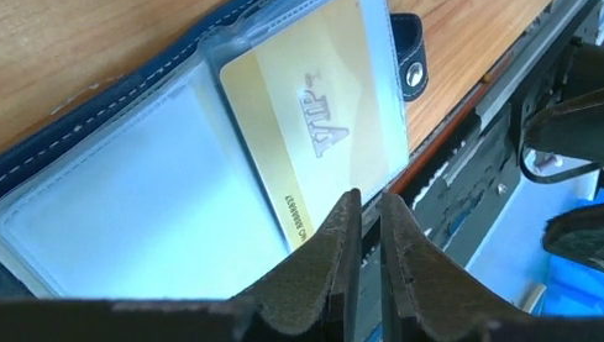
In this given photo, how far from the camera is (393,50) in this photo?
0.20 m

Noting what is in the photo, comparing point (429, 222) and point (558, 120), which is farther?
point (429, 222)

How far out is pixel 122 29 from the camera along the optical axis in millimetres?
134

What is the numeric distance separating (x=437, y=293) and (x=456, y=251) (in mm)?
309

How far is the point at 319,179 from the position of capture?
19.3cm

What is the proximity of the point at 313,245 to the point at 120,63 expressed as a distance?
70mm

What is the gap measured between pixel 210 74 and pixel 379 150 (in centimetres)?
8.9

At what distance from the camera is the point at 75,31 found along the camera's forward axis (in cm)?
12.6

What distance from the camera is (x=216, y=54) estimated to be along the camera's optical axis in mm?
147

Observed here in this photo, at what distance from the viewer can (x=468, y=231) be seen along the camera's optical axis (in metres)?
0.38

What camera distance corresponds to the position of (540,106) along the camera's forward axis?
41.0 centimetres

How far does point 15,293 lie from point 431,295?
0.328 ft

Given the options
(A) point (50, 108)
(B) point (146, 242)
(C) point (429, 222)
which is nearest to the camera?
(A) point (50, 108)

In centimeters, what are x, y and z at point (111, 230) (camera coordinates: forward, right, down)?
(14.2, -4.7, 1.5)

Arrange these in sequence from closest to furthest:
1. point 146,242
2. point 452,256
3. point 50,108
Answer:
point 50,108 → point 146,242 → point 452,256

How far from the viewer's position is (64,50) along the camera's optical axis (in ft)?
0.41

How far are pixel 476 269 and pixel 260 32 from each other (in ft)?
1.11

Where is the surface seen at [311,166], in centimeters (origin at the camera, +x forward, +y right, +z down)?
(18.8, 0.4, -0.2)

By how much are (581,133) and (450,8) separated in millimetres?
132

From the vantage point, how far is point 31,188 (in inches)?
4.84

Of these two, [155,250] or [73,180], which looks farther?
[155,250]

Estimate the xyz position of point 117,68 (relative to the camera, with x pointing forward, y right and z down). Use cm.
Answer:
(13.7, -4.5, -2.5)

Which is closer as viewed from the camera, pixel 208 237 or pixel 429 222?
pixel 208 237
